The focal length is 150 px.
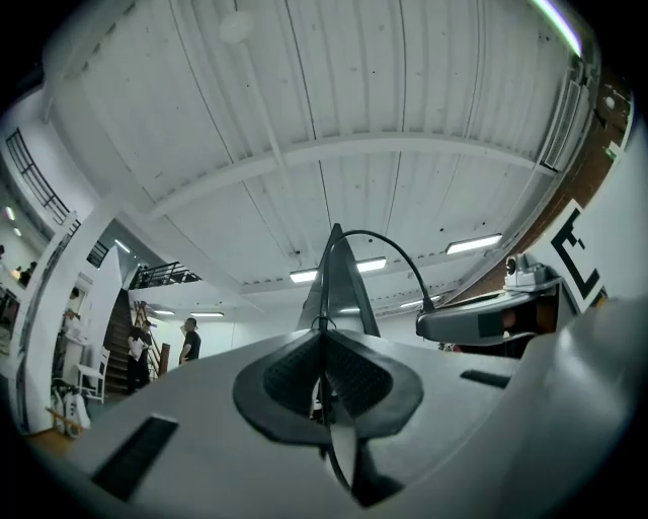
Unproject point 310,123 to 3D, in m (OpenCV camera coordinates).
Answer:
(-0.094, -1.010, 0.931)

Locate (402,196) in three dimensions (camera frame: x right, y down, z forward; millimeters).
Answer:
(882, -678, 1518)

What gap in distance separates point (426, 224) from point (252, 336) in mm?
4327

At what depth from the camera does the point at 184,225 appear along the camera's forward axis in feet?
4.99

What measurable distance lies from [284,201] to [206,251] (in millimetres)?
1509

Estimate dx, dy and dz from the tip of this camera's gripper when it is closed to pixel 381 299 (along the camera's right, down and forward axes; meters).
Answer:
(1.718, 1.202, 4.167)

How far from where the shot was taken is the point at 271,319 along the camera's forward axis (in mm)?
3612

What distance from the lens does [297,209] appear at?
1.33 m

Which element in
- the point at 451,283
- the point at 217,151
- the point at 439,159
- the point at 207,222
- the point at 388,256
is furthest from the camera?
the point at 451,283

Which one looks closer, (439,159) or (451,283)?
(439,159)

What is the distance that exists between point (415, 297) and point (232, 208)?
193.63 inches

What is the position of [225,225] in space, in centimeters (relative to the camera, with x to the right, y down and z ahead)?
(-116.5, -37.8, 162.7)

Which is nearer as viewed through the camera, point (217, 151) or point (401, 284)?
point (217, 151)

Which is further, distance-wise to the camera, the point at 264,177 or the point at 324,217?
the point at 324,217

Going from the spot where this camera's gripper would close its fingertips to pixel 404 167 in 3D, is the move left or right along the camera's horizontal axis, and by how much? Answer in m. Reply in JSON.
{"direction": "right", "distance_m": 0.777}

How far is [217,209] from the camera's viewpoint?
143.2 centimetres

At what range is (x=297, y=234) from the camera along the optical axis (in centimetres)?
187.5

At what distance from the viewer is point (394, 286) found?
3569 mm

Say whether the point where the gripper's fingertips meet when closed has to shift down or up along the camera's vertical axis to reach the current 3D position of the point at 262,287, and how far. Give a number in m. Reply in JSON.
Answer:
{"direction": "down", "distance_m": 0.513}

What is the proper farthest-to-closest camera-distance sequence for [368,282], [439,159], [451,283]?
[451,283] > [368,282] > [439,159]

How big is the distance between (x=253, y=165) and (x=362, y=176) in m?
0.97

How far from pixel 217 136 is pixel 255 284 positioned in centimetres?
245.2

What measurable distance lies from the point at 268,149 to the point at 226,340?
440.7 centimetres

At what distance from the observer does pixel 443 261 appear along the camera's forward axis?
246.3 centimetres

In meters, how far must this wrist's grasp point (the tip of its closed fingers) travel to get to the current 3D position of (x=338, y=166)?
1.43

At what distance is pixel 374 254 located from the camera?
2384 millimetres

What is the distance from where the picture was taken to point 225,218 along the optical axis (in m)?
1.54
